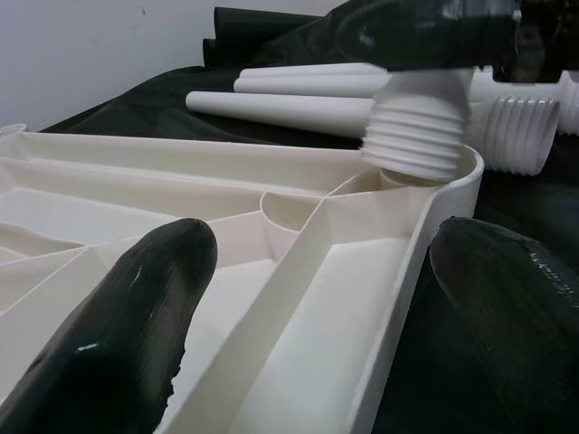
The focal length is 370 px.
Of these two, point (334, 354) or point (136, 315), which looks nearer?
point (136, 315)

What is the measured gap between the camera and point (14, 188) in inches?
14.64

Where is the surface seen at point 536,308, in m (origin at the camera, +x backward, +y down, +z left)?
(-0.063, 0.016, -0.042)

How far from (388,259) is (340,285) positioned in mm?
26

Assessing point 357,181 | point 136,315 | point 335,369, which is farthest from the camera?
point 357,181

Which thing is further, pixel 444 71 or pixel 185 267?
pixel 444 71

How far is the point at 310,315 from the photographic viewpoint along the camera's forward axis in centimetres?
16.2

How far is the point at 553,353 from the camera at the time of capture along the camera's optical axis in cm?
6.0

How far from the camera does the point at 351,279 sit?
0.17 m

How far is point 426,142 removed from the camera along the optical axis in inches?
6.15

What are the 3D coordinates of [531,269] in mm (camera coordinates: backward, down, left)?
(-67, 10, -43)

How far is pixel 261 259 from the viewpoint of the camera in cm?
20.3

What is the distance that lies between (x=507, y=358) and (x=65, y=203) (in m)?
0.34

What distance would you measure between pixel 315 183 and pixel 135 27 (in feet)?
1.71

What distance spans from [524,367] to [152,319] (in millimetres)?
67

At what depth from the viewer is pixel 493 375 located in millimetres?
75

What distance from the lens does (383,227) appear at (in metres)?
0.18

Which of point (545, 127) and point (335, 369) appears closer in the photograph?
point (335, 369)

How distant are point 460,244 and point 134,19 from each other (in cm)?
64.9

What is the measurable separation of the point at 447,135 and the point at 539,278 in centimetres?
10.3

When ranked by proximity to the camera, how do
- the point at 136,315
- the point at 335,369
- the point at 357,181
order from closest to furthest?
1. the point at 136,315
2. the point at 335,369
3. the point at 357,181

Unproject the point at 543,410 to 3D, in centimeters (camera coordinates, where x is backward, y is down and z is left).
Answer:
(-6.2, 3.3, -4.2)

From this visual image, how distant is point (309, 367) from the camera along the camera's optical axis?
141 millimetres
